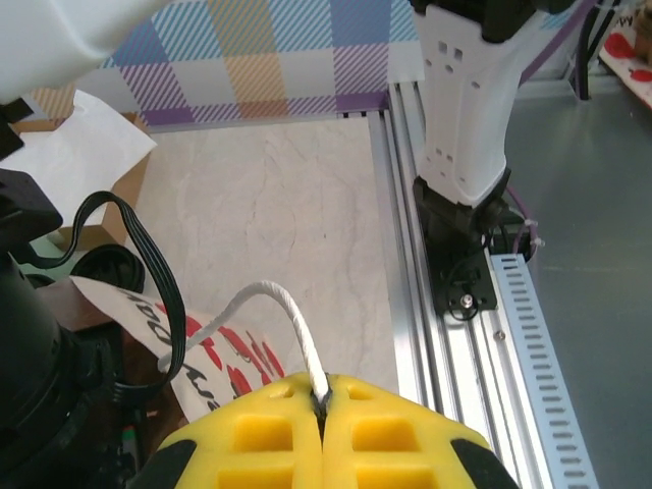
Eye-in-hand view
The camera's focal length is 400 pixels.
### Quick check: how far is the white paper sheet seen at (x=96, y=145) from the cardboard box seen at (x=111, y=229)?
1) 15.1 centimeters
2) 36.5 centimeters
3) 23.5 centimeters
1

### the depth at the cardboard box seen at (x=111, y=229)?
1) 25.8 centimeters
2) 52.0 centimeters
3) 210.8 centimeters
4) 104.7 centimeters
2

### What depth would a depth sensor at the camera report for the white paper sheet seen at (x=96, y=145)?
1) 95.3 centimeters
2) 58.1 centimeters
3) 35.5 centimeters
2

